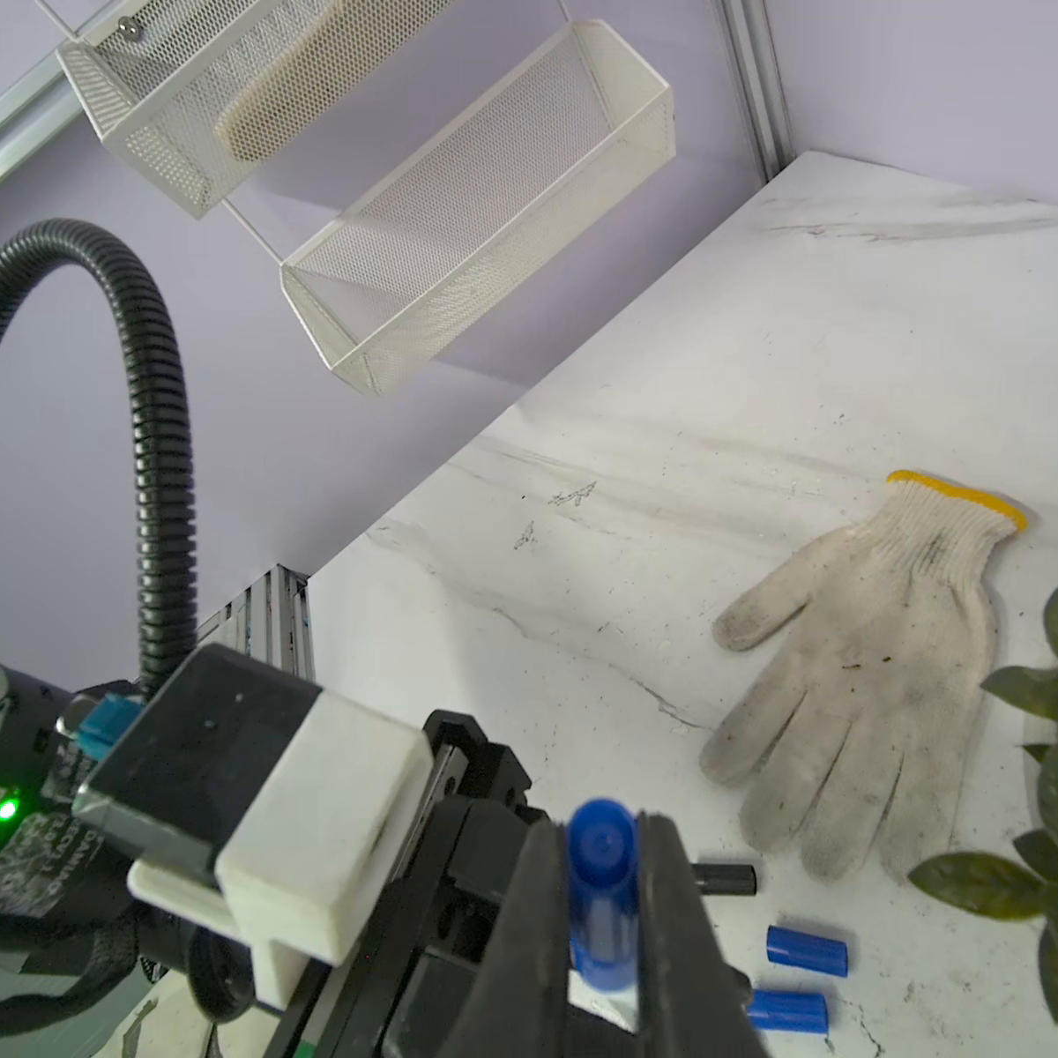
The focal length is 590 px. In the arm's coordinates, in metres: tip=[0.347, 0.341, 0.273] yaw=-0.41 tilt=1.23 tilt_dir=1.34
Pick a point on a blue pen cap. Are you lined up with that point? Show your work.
Blue pen cap: at (602, 824)
Where the gripper would land if it went straight down: (836, 988)
Offset right in the picture ≈ 0.007 m (measured parallel to the ground, though from here the point appears left of the landing spot)
Offset up in the picture ≈ 0.001 m
Picture right, in the arm's axes = (cos(yaw), sin(yaw)) = (cos(-0.41), sin(-0.41)) = (0.917, -0.399)
Picture up, in the arm's axes = (-sin(yaw), cos(yaw)) = (0.399, 0.917)
Move = offset right × picture right + offset up × picture up = 0.007 × (0.917, -0.399) + 0.001 × (0.399, 0.917) = (0.007, -0.002) m
Target = tip + move = (0.347, 0.341) + (0.007, -0.002) = (0.354, 0.339) m
Distance to move = √(0.007² + (-0.002)²) = 0.007 m
Lined up (within 0.02 m)? 0.007 < 0.02, so yes
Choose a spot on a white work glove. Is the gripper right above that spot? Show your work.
White work glove: at (879, 666)
Where the gripper would land if it went straight down: (836, 988)
Offset right in the picture ≈ 0.059 m
Offset up in the picture ≈ 0.128 m
Picture right, in the arm's axes = (cos(yaw), sin(yaw)) = (cos(-0.41), sin(-0.41)) = (0.917, -0.399)
Picture up, in the arm's axes = (-sin(yaw), cos(yaw)) = (0.399, 0.917)
Move = offset right × picture right + offset up × picture up = 0.059 × (0.917, -0.399) + 0.128 × (0.399, 0.917) = (0.105, 0.094) m
Target = tip + move = (0.347, 0.341) + (0.105, 0.094) = (0.452, 0.435) m
Distance to move = √(0.105² + 0.094²) = 0.141 m
Lined up (within 0.02 m)? 0.141 ≥ 0.02, so no
